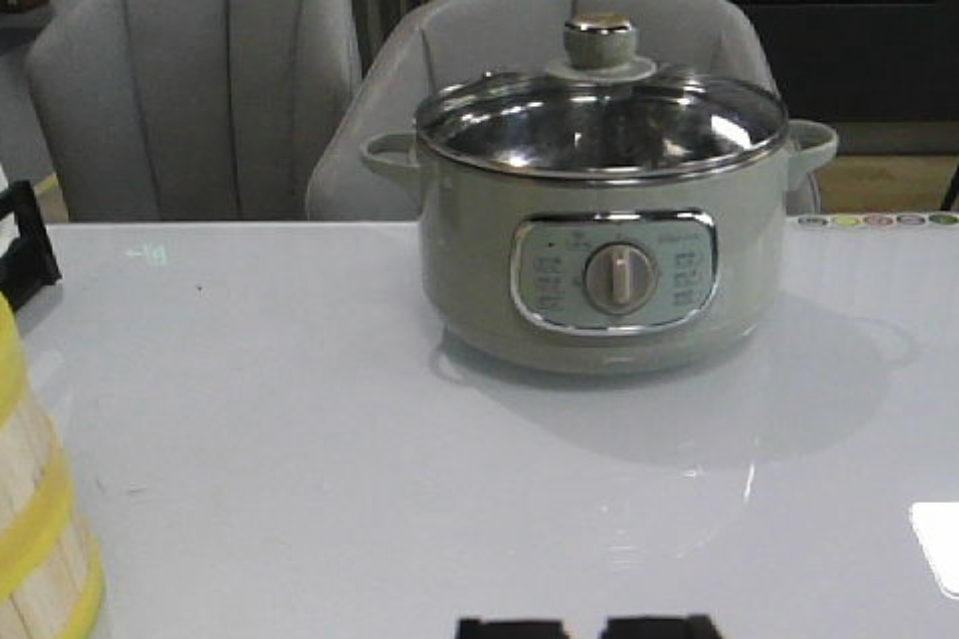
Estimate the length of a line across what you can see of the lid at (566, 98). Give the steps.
Real size ≈ 23.0 cm
Edge pixels: (429, 98), (779, 98)
Apparent size = 779 − 429 = 350 px
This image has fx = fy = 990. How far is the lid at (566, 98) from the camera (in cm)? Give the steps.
Depth = focal length × real size ÷ apparent size = 990 × 23.0 ÷ 350 = 65.1 cm
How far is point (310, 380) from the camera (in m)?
0.64
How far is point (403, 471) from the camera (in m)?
0.55
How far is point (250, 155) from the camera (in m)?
1.44
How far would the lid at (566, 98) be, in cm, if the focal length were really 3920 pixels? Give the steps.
Depth = focal length × real size ÷ apparent size = 3920 × 23.0 ÷ 350 = 257.6 cm
